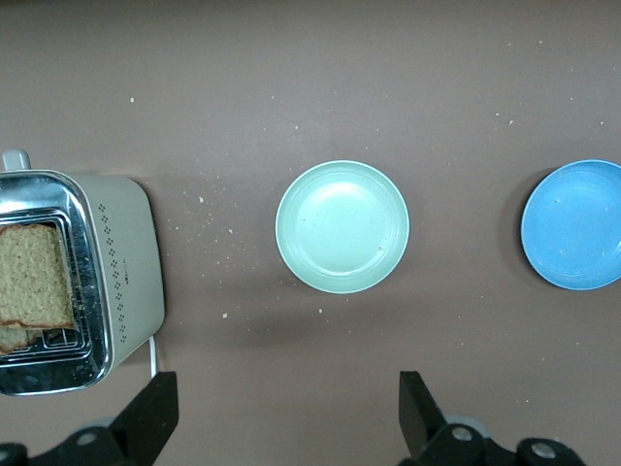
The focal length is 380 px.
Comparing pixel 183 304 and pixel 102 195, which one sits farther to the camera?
pixel 183 304

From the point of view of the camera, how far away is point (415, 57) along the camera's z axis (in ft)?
1.811

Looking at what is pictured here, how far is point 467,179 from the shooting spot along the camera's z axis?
0.574 m

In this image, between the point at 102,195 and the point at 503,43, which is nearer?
the point at 102,195

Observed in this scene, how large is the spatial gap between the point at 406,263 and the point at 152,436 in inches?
19.88

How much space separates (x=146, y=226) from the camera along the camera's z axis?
1.763 feet

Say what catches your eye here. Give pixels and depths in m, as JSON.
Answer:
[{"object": "mint-green plate", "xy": [343, 226], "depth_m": 0.576}, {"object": "blue plate", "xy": [574, 224], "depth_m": 0.575}]

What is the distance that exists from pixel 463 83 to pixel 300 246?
34.4 cm

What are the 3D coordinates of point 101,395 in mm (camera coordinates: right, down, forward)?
(-349, 260, 612)

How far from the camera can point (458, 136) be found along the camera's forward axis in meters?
0.566

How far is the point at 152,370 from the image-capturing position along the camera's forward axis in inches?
23.63

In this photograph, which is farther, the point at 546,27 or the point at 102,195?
the point at 546,27

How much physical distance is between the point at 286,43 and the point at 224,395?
1.830ft

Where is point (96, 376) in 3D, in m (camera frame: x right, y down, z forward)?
(-0.246, 0.158, 0.423)

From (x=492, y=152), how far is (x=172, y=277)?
53.0 centimetres

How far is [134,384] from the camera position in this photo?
24.00 inches

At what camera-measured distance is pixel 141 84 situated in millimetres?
552

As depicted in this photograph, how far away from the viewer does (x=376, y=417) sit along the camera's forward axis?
62.1cm
